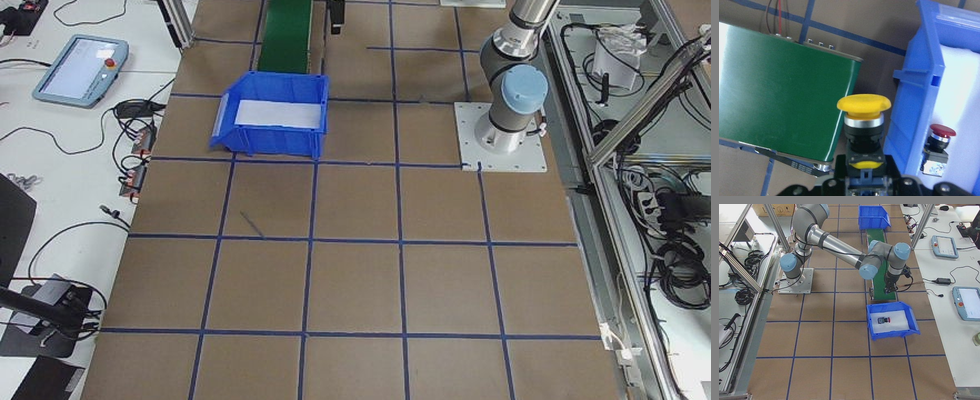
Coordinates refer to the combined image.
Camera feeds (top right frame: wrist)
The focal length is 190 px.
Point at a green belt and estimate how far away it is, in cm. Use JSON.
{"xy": [780, 89], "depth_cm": 25.3}
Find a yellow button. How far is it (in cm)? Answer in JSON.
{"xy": [864, 104], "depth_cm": 13.8}
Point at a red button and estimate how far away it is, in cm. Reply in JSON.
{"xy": [939, 136], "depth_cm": 29.0}
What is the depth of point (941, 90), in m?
0.309
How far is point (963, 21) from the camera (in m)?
0.252
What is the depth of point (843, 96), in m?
0.259
